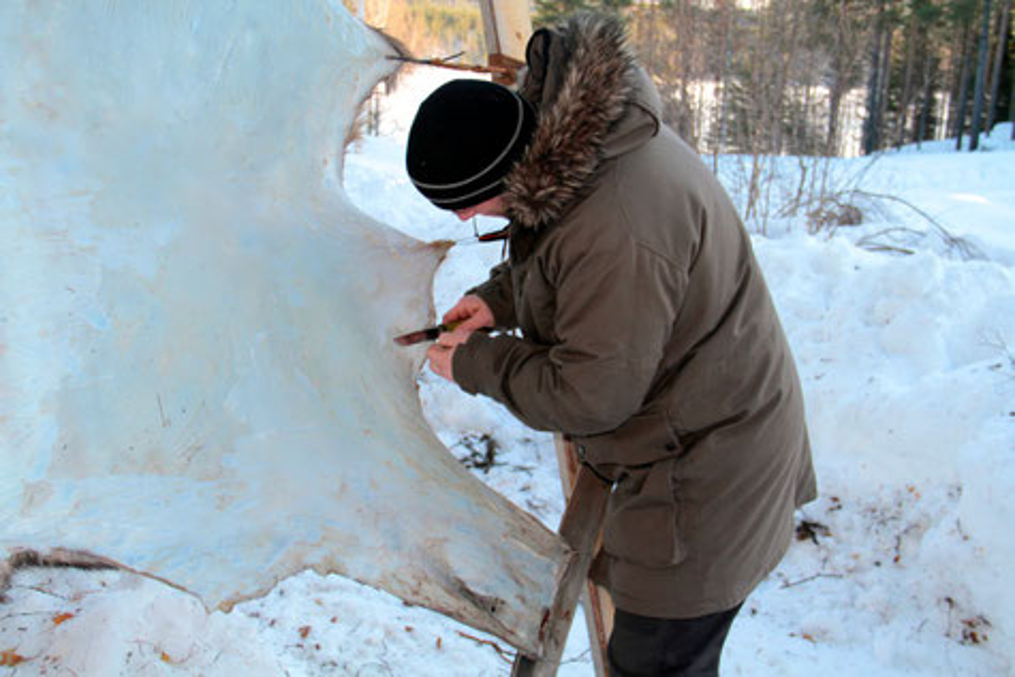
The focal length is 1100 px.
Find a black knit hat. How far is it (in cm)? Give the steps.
Pixel: (466, 142)
Opposite edges: (426, 195), (509, 90)
Size in pixels = sqrt((509 - 426)**2 + (195 - 90)**2) = 134 px
True size ~ 22.1 cm
Distance = focal length * true size / size in pixels = 1100 * 22.1 / 134 = 181.4 cm
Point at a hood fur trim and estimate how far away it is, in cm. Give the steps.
Pixel: (569, 116)
Opposite edges: (531, 227), (603, 18)
Size in pixels = sqrt((603 - 531)**2 + (227 - 18)**2) = 221 px
True size ~ 36.0 cm
Distance = focal length * true size / size in pixels = 1100 * 36.0 / 221 = 179.2 cm
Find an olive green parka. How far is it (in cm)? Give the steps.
Pixel: (642, 336)
Opposite edges: (556, 28), (723, 609)
Size in pixels = sqrt((723 - 556)**2 + (609 - 28)**2) = 605 px
True size ~ 103.7 cm
Distance = focal length * true size / size in pixels = 1100 * 103.7 / 605 = 188.5 cm
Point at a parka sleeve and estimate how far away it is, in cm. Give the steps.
Pixel: (586, 342)
Opposite edges: (505, 404), (678, 265)
Size in pixels = sqrt((678 - 505)**2 + (404 - 265)**2) = 222 px
True size ~ 36.0 cm
Distance = focal length * true size / size in pixels = 1100 * 36.0 / 222 = 178.4 cm
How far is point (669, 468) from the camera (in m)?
1.983
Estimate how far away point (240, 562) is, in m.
2.002
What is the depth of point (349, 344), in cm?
215.5
